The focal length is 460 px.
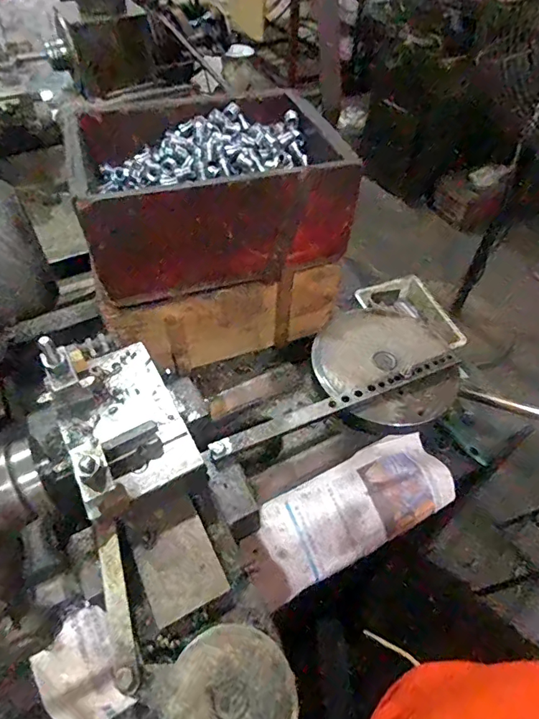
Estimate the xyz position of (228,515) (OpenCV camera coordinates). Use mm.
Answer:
(-42, 157, 464)

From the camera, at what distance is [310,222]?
0.62 m

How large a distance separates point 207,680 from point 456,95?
6.766 ft

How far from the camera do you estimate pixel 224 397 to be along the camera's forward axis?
58.6cm

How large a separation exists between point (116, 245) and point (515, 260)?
1.93 m

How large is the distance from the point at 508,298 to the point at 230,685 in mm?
2031

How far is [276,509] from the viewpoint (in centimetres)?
57.8

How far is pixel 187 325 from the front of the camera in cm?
67.2

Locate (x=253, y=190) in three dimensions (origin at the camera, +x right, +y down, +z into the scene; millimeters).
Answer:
(-20, -204, 554)

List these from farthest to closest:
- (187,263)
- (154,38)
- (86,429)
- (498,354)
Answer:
(498,354) → (154,38) → (187,263) → (86,429)

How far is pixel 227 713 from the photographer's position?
1.140 ft

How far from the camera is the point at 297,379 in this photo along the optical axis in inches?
23.74

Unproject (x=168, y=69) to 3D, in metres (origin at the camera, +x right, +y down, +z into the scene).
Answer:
(-0.242, -0.698, 1.105)

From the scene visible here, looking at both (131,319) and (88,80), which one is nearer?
(131,319)

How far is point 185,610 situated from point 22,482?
0.18 metres

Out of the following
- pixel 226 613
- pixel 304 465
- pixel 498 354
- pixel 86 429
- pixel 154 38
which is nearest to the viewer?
pixel 226 613

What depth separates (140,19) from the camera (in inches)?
40.72

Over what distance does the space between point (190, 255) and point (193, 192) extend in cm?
8.5

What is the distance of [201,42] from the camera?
1.19 m

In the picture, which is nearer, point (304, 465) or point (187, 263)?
point (304, 465)

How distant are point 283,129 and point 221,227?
208 mm

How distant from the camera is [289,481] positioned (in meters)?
0.52

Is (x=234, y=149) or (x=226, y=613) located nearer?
(x=226, y=613)
